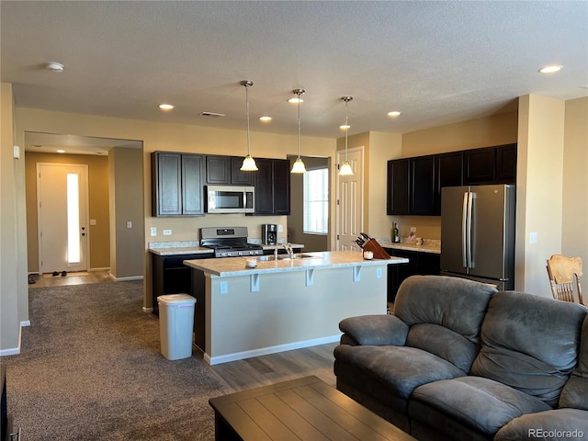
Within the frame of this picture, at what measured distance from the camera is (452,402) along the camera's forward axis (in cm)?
222

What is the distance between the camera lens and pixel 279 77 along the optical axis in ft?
13.0

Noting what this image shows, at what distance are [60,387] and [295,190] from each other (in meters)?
7.10

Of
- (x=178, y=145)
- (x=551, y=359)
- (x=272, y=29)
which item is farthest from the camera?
(x=178, y=145)

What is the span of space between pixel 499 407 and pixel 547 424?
0.91 ft

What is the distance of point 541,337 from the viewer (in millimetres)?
2457

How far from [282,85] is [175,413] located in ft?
10.2

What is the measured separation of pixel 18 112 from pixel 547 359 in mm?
5992

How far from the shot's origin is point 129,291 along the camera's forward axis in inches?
291

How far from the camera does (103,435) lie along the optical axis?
8.93 ft

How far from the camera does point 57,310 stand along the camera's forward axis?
600 cm

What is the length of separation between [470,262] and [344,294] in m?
1.61

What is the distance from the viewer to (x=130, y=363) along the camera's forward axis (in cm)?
400

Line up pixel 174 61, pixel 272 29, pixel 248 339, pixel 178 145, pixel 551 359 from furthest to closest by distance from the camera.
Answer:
pixel 178 145, pixel 248 339, pixel 174 61, pixel 272 29, pixel 551 359

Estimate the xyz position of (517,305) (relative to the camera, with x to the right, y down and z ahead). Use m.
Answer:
(1.42, 0.54, 2.65)

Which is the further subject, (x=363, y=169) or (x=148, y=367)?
(x=363, y=169)

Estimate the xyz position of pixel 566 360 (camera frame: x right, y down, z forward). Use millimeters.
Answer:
(1531, 788, 2350)

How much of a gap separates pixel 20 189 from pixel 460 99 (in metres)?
5.43

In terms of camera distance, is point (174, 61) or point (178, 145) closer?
point (174, 61)

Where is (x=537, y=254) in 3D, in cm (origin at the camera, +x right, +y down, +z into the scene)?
(278, 39, 478)

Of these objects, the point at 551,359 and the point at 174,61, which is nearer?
the point at 551,359

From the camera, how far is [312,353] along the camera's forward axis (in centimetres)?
433

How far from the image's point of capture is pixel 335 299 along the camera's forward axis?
186 inches
